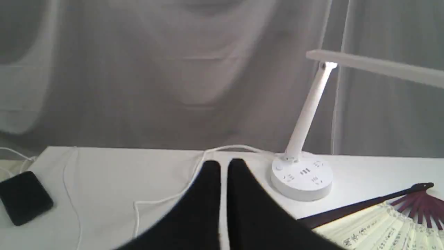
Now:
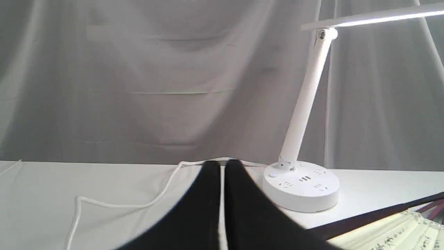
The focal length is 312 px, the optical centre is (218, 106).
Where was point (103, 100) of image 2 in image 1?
[128, 66]
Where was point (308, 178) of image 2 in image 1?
[307, 171]
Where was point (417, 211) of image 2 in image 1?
[391, 204]
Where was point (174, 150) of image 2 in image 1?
[195, 110]
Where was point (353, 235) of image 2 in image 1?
[337, 224]
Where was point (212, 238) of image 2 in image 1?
on the gripper
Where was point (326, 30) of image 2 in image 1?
[326, 62]
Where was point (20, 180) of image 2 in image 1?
[79, 168]
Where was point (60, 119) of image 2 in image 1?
[92, 83]
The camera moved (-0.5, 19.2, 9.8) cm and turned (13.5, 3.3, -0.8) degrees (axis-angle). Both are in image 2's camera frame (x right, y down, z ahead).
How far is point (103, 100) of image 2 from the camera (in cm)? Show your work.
Match in image 1: (128, 66)
Lens distortion: small
With the camera's turn undone = (128, 66) rotated by (-13.5, -3.3, 0.8) degrees = (108, 138)
Parallax in y = 138 - 100 = 38 px
Pixels from centre = 138 - 106 = 32 px
Depth = (focal length * move down - pixels from centre * move ahead) / parallax = (312 * 19.2 - 32 * 9.8) / 38 = (5990.4 - 313.6) / 38 = 5676.8 / 38 = 149.4 cm
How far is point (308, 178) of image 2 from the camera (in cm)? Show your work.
Match in image 1: (307, 171)
Lens distortion: small
With the camera's turn undone = (307, 171) rotated by (-13.5, -3.3, 0.8) degrees = (293, 253)
Parallax in y = 253 - 178 = 75 px
Pixels from centre = 253 - 106 = 147 px
Depth = (focal length * move down - pixels from centre * move ahead) / parallax = (312 * 19.2 - 147 * 9.8) / 75 = (5990.4 - 1440.6) / 75 = 4549.8 / 75 = 60.7 cm
